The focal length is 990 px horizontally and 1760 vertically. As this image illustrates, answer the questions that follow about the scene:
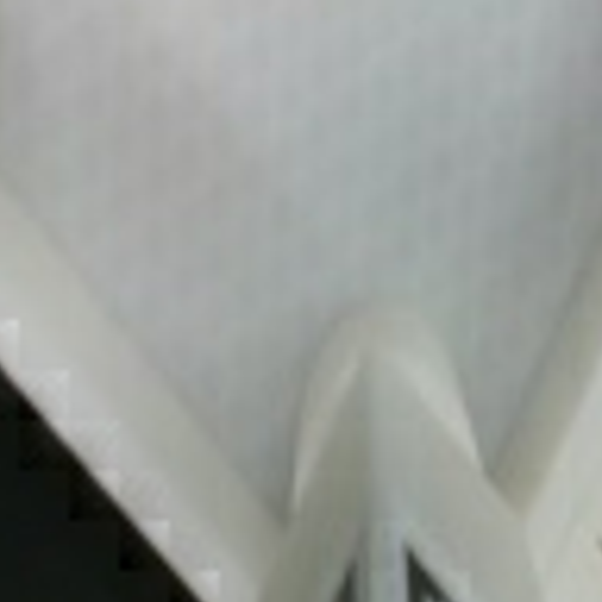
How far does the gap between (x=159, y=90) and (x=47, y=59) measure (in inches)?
0.78

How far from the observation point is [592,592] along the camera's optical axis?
168 mm

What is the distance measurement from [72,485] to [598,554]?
101 mm

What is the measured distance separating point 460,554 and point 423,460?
1.3cm

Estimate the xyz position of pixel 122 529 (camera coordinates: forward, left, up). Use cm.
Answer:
(19.9, 3.5, -2.5)

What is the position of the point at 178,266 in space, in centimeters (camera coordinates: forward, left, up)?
(19.1, 2.3, 0.4)

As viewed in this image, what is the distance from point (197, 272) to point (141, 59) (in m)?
0.024

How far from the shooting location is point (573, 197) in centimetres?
18.6

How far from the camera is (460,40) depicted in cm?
18.4

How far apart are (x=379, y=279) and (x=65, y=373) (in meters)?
0.058

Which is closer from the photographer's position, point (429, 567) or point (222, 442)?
point (429, 567)

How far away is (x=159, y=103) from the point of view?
18.8 cm

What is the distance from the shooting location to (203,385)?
0.193 meters

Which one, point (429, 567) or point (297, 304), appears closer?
point (429, 567)

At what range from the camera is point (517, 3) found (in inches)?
7.19

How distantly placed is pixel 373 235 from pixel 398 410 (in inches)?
1.99

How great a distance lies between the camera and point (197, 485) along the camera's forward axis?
0.176 metres

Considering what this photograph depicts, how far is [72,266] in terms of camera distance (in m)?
0.191

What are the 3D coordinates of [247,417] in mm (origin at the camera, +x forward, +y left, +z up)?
(193, 10, -13)

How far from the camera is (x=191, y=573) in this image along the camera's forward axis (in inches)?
6.67
